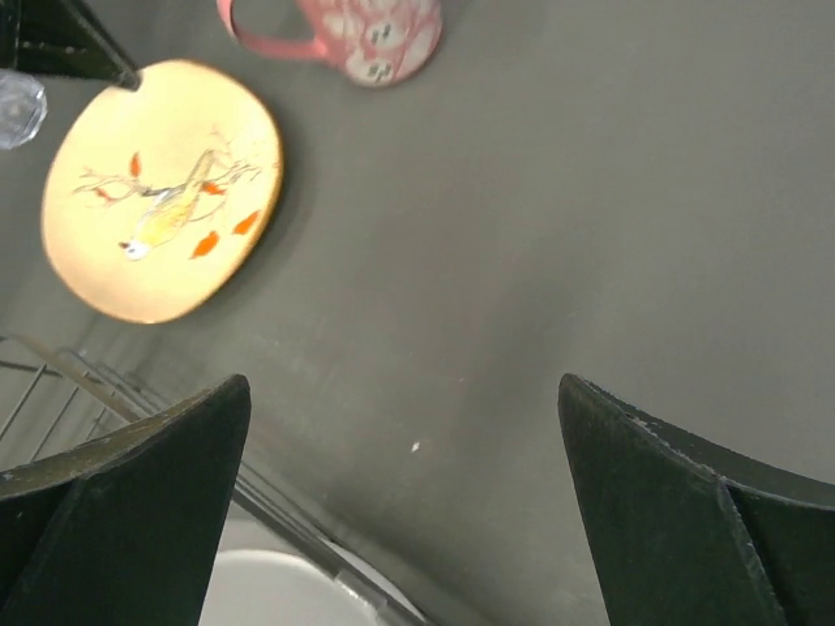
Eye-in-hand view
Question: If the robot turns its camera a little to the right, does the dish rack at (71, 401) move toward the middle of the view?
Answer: no

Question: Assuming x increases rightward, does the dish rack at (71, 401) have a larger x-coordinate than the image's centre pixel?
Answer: no

